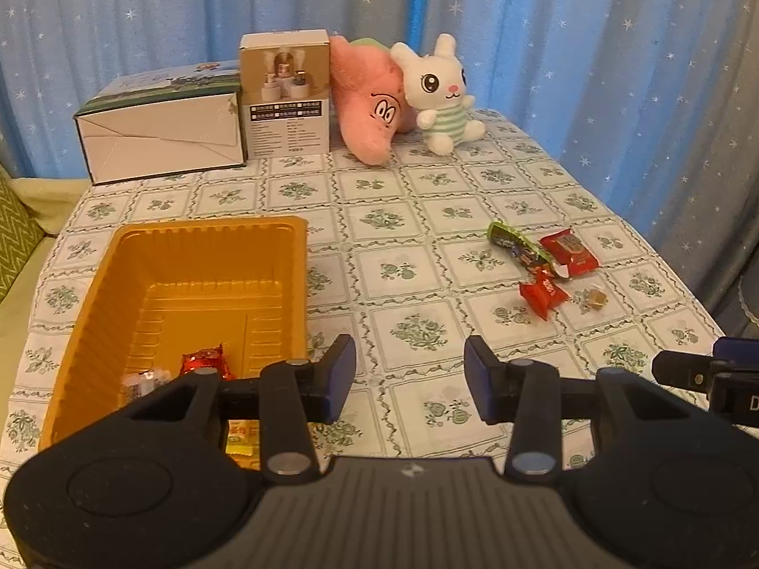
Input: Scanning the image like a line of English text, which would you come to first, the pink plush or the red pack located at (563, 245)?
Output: The pink plush.
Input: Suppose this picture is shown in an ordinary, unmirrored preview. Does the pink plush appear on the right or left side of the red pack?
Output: Left.
